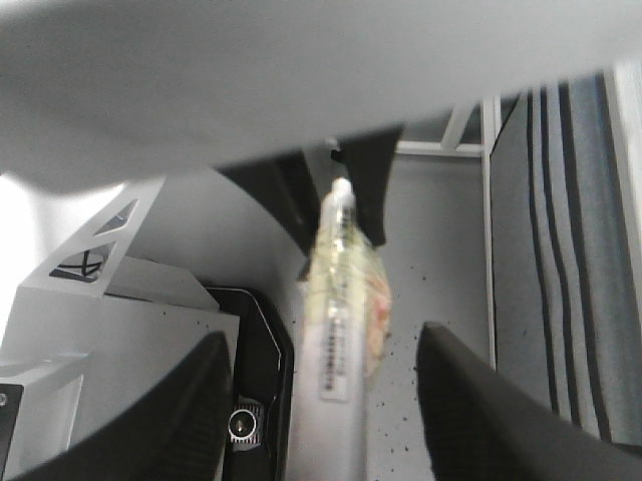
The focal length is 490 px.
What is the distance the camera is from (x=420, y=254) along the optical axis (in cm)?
113.3

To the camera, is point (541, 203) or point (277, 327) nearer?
point (541, 203)

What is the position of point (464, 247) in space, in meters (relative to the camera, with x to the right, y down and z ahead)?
(0.320, 0.039, 1.126)

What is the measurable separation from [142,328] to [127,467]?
61.1 centimetres

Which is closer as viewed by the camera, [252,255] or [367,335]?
[367,335]

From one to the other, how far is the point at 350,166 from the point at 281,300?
1012mm

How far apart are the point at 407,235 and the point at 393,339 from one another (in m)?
0.242

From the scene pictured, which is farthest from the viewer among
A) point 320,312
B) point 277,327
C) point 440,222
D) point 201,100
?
point 440,222

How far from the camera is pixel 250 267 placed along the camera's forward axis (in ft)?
3.771

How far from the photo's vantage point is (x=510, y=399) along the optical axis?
0.082 metres

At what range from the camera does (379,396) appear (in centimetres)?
102.7

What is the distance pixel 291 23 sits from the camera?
1.83 inches

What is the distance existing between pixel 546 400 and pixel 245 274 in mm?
791

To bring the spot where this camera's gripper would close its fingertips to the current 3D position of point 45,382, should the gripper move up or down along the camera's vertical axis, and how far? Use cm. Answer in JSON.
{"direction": "down", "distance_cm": 9.9}

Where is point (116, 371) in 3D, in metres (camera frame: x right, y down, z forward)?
(-0.246, 0.167, 0.586)

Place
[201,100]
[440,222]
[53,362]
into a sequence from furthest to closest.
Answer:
[440,222]
[53,362]
[201,100]

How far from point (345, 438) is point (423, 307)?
1.011 m

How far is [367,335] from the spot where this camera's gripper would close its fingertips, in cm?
1.2

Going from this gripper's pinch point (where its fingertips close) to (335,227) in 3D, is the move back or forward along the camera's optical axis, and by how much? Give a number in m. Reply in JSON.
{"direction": "forward", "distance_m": 0.020}

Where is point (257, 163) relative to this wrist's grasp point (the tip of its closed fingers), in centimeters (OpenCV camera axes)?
(-1.8, -4.8, 0.6)

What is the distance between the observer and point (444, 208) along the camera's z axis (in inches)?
45.83

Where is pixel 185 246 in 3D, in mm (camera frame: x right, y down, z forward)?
(-334, 38, 1175)

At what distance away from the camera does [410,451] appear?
98.8 centimetres

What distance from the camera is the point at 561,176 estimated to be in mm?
456

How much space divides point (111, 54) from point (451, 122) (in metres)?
1.067

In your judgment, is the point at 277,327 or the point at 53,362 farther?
the point at 277,327

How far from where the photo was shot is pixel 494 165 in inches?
27.28
